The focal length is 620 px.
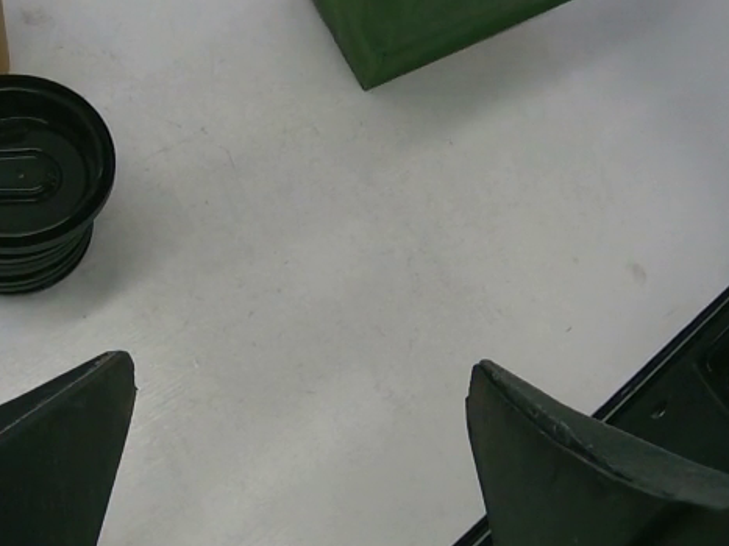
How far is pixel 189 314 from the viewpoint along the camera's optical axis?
1.213ft

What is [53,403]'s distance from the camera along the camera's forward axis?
103mm

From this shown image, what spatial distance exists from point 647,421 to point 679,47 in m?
0.363

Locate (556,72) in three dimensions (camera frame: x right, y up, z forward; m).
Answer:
(0.162, 0.170, 0.540)

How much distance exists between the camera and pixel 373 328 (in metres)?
0.407

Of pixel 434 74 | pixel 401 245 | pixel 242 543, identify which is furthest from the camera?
pixel 434 74

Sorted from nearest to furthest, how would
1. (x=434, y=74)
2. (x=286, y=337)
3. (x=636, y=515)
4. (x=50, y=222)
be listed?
1. (x=636, y=515)
2. (x=50, y=222)
3. (x=286, y=337)
4. (x=434, y=74)

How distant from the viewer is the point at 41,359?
333 millimetres

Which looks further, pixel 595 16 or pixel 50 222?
pixel 595 16

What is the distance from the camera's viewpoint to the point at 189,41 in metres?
0.432

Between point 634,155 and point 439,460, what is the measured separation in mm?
318

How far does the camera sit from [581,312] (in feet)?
1.532

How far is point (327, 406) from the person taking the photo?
379mm

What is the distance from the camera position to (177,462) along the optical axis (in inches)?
13.37

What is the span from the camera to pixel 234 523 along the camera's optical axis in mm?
339

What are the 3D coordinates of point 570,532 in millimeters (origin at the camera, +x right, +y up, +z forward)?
(29, -37, 87)

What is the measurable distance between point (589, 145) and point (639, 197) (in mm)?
59

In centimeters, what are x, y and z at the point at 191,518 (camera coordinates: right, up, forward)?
(-9.7, -13.8, 33.2)

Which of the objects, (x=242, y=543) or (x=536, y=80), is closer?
(x=242, y=543)

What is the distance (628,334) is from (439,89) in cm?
23.7

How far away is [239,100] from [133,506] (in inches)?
10.78

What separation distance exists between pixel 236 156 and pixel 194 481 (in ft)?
0.695

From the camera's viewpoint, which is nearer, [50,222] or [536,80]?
[50,222]
